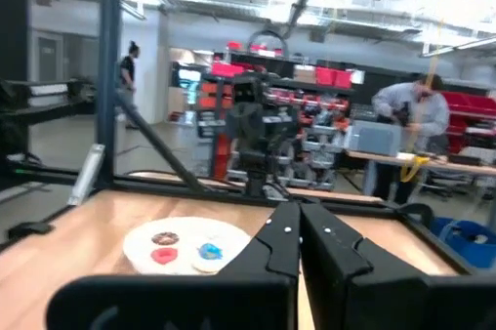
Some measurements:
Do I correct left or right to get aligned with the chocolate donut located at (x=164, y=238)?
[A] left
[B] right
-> [A]
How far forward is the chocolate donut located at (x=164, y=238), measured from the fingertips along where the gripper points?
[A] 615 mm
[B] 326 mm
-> [B]
